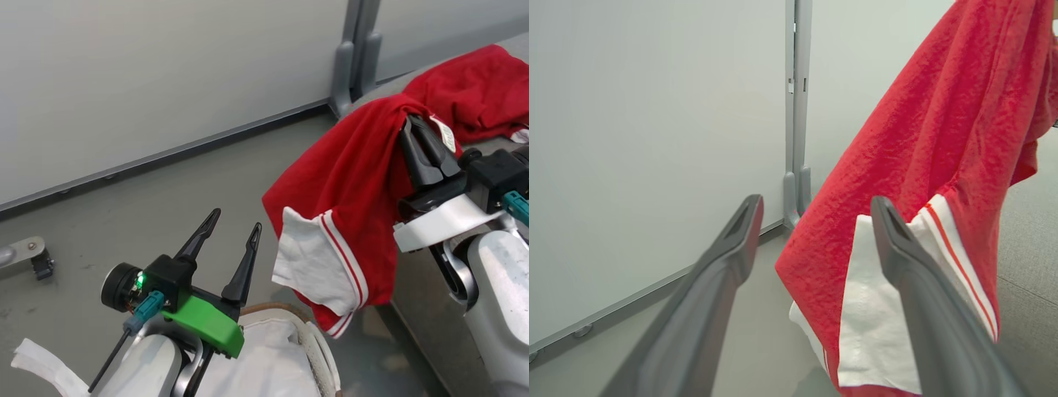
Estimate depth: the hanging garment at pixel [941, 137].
approx. 18.3 centimetres
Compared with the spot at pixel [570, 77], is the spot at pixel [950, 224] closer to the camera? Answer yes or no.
yes
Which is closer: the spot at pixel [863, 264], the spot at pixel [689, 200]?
the spot at pixel [863, 264]
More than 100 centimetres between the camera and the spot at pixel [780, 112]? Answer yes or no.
no
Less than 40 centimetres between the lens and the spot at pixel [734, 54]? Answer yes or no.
no
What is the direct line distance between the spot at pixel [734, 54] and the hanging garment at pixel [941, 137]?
approx. 51.8 centimetres
